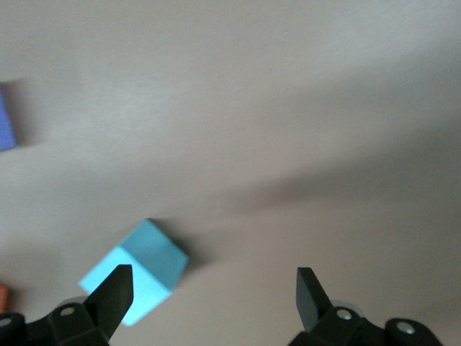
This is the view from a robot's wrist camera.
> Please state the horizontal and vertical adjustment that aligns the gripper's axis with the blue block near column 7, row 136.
For the TCP to aim directly at the blue block near column 7, row 136, the required in-plane correction is 210mm left and 91mm up.
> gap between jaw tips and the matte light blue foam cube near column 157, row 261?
The matte light blue foam cube near column 157, row 261 lies roughly 108mm from the fingertips.
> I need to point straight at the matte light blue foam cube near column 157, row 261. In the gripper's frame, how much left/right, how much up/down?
The alignment correction needed for the matte light blue foam cube near column 157, row 261 in the end effector's frame is 59mm left and 23mm down.
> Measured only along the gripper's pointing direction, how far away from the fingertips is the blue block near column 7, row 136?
The approach-axis offset between the TCP and the blue block near column 7, row 136 is 114mm.
